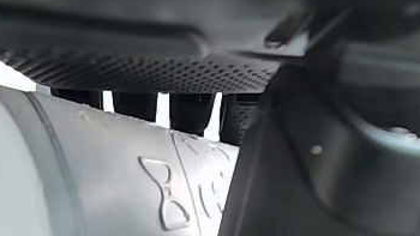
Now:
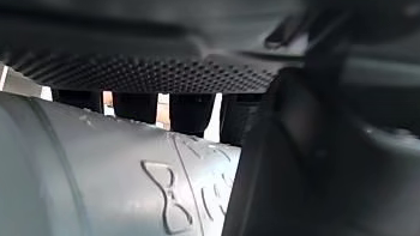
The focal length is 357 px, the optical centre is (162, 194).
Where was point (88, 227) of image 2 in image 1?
moved
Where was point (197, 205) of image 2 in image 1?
moved
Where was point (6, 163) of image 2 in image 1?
moved
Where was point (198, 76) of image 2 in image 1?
on the gripper
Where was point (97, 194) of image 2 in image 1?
moved
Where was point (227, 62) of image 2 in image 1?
on the gripper
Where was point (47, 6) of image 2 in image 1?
on the gripper
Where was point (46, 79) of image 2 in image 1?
on the gripper
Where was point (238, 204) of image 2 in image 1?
on the gripper
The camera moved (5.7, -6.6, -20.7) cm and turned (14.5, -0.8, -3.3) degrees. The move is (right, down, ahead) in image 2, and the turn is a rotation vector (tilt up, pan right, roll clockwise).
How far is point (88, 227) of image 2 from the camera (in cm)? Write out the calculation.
Same point in image 1: it moved, so can't triangulate
Depth: about 6.1 cm
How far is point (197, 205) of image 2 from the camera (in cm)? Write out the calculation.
Same point in image 1: it moved, so can't triangulate
Depth: about 8.3 cm
